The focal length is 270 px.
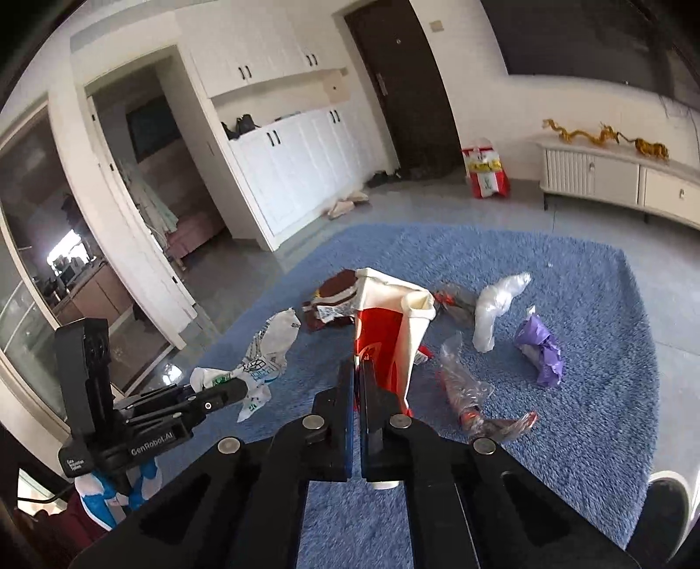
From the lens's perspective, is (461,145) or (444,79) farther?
(461,145)

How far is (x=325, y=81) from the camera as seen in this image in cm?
215.6

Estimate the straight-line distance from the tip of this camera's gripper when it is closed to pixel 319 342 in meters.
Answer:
0.22

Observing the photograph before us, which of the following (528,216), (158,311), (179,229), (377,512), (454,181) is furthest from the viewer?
(179,229)

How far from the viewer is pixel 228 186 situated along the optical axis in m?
1.82

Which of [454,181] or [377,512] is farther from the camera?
[454,181]

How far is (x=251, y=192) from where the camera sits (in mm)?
1784

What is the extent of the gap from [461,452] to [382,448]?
24 mm

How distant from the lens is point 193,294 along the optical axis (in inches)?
82.67

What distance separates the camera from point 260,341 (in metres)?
0.23

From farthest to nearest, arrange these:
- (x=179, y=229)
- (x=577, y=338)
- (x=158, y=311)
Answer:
(x=179, y=229) → (x=158, y=311) → (x=577, y=338)

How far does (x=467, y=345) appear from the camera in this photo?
0.848ft

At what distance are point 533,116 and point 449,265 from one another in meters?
1.60

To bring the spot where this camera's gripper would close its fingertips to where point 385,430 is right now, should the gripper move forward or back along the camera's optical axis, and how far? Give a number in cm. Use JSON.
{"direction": "back", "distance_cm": 5.3}

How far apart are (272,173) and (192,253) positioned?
206.5 centimetres

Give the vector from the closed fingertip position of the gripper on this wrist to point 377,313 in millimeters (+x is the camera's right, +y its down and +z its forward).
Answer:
(10, -29, 6)

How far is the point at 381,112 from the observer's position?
230.7 cm

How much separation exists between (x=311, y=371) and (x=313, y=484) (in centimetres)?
13.5

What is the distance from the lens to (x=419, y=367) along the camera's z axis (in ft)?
0.85

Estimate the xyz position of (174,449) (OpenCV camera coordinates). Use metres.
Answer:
(-0.245, 0.204, 0.260)

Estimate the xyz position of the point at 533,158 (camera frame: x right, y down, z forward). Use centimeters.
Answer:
(114.6, -90.7, 129.5)

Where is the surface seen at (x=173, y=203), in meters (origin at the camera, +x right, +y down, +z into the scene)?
(-2.385, -1.245, 2.791)

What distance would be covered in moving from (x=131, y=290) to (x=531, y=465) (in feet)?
6.10

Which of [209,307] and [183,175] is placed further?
[183,175]

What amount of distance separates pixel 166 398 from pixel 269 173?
6.626ft

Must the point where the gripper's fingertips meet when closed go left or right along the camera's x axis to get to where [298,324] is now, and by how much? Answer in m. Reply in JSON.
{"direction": "left", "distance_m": 0.053}

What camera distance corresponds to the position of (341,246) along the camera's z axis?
0.53 metres
